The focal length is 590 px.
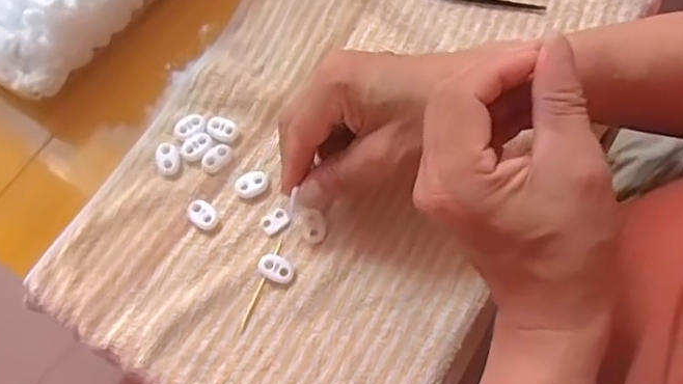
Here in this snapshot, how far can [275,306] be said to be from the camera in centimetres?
36.9

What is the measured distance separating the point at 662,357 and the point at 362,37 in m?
0.282

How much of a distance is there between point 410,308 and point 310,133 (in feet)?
0.412

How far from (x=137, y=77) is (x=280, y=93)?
0.144m

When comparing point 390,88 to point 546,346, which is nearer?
point 546,346

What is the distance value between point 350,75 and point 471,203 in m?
0.113

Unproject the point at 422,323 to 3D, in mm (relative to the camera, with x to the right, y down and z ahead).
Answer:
(50, 80, 363)

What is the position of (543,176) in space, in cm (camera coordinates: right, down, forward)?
(8.3, -0.6, 24.2)

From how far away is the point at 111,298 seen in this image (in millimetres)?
371

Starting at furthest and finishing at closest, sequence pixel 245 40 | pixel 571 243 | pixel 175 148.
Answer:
1. pixel 245 40
2. pixel 175 148
3. pixel 571 243

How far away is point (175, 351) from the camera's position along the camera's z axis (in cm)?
35.8

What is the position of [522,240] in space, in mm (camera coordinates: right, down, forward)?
(74, 20, 241)

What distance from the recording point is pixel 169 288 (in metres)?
0.371

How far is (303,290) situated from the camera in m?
0.367

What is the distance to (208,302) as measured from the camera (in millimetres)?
366

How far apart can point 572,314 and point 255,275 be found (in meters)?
0.194

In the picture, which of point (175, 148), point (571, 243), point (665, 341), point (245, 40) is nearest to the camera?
point (571, 243)

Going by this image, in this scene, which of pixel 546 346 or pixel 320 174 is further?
pixel 320 174

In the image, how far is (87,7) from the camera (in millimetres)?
376

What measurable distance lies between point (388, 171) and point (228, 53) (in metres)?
0.177

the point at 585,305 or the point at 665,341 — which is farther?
the point at 665,341

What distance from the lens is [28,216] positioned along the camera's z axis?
418mm

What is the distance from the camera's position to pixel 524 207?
23.9 cm
